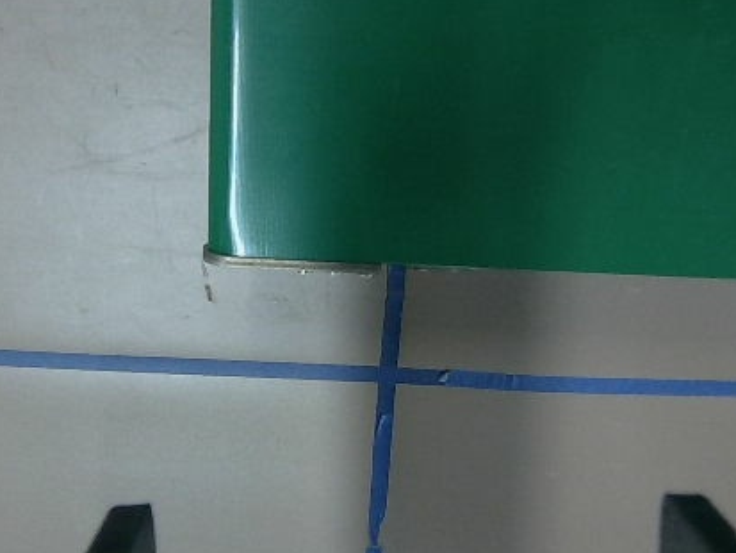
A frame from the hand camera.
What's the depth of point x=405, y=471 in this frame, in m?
0.494 m
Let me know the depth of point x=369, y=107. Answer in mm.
354 mm
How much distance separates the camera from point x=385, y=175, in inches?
14.3 in
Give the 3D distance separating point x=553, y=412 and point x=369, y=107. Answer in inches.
8.9 in
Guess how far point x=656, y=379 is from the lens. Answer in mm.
482 mm
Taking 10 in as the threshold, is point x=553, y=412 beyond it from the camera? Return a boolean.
True
